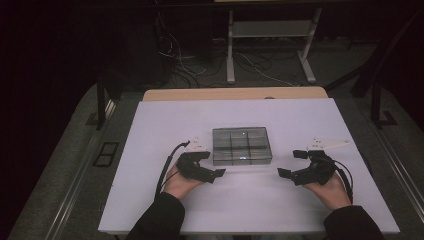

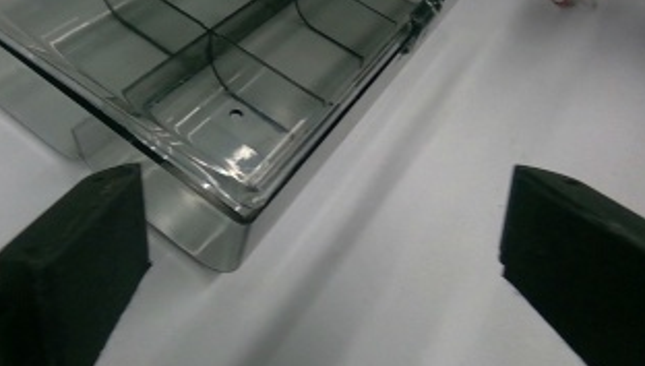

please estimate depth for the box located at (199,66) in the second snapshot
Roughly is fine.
~172 millimetres
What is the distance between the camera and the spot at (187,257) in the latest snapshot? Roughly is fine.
~141 millimetres
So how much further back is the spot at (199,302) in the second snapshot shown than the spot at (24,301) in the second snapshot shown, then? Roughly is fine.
~77 millimetres
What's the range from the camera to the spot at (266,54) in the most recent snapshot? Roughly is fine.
~193 millimetres
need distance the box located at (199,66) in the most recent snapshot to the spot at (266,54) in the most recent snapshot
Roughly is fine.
~33 millimetres
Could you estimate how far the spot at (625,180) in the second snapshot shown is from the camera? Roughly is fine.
~211 millimetres
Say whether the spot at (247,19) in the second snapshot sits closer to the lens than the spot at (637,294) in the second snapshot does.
no
